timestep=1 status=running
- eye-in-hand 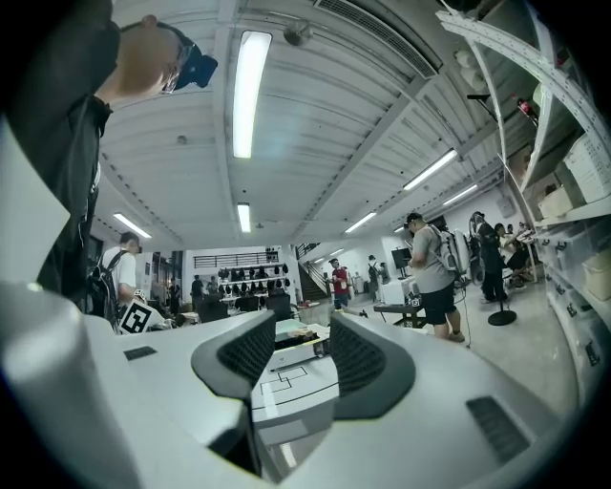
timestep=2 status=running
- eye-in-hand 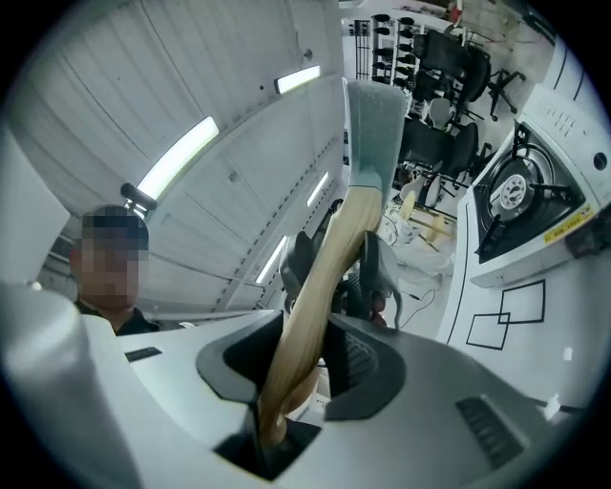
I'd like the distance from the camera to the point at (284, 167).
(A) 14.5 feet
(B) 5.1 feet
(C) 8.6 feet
C
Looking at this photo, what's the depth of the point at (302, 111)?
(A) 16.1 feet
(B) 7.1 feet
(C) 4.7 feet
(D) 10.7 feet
B
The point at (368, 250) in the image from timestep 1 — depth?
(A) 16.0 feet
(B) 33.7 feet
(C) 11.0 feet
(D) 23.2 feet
A
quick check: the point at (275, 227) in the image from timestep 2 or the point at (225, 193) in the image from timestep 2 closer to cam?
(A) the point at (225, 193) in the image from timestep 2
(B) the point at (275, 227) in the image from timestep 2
A
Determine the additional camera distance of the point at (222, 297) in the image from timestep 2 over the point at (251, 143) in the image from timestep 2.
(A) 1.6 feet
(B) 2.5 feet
B
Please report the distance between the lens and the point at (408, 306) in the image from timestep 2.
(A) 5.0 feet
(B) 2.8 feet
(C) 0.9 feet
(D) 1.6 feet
A
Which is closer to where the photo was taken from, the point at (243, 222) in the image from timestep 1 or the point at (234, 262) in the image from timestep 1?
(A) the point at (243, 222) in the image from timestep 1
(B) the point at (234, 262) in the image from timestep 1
A
